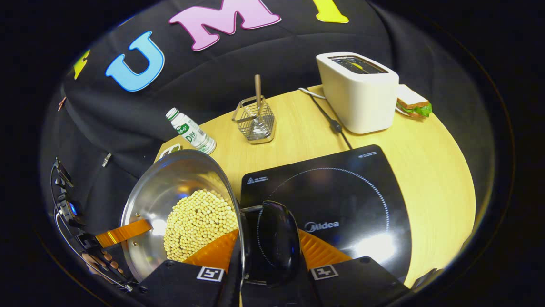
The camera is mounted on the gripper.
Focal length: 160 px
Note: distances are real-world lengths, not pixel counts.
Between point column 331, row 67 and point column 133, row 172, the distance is 45.5 inches.
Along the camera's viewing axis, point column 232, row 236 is 4.3 inches out.
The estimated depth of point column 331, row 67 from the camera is 10.1 inches.
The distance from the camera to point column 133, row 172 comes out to 27.2 inches.
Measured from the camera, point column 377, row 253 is 4.8 inches away.
